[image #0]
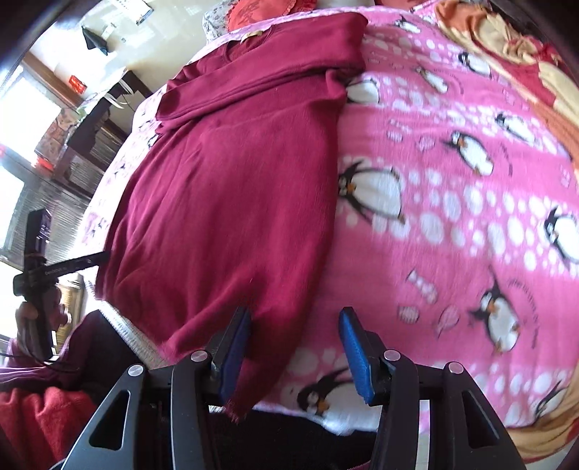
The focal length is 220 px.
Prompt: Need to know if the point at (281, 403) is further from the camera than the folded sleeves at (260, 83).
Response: No

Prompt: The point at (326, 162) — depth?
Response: 5.7 inches

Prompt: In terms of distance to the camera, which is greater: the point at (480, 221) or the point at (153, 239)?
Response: The point at (153, 239)

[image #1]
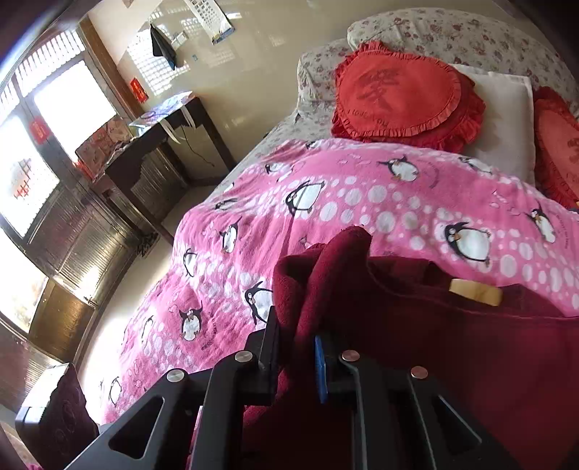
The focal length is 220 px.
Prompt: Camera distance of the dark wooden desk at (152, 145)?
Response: 42.6 inches

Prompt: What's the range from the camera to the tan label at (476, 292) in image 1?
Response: 4.9 inches

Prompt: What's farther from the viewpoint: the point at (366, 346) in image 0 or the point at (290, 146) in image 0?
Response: The point at (290, 146) in image 0

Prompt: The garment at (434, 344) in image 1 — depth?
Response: 4.5 inches

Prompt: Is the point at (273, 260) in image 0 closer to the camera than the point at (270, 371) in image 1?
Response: No

